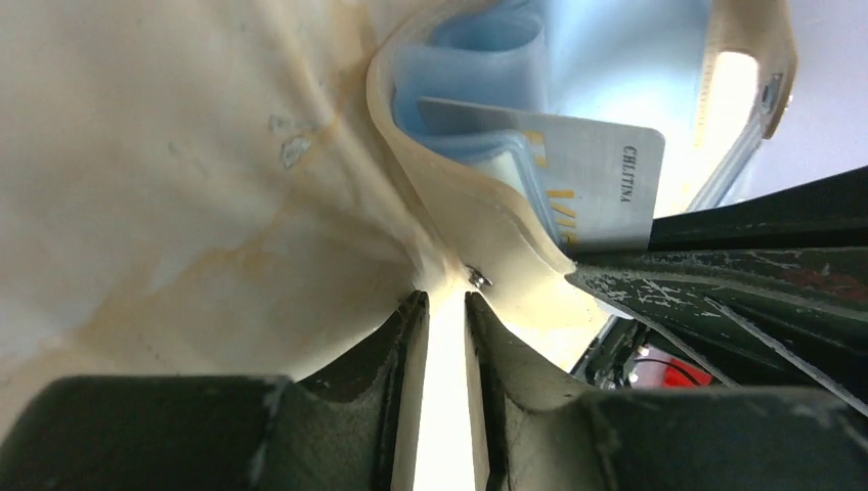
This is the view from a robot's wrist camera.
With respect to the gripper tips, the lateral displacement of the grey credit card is three centimetres right.
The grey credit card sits nine centimetres from the camera.
